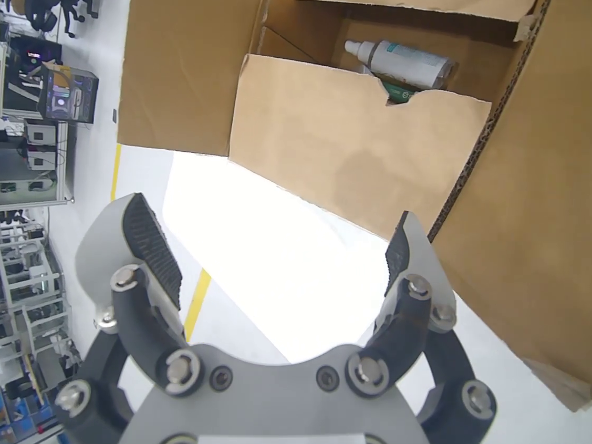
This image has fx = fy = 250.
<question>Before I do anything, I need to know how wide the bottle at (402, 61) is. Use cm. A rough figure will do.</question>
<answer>4 centimeters</answer>
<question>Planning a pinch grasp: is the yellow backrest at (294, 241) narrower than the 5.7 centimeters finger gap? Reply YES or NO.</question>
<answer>no yellow backrest visible</answer>
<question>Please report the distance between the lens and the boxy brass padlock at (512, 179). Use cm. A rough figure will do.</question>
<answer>no boxy brass padlock in view</answer>
